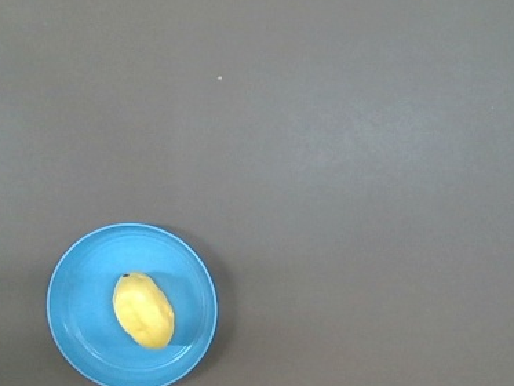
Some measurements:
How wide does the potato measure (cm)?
approximately 5.7 centimeters
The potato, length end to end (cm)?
approximately 8.8 centimeters
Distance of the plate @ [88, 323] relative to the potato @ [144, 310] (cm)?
approximately 10.1 centimeters
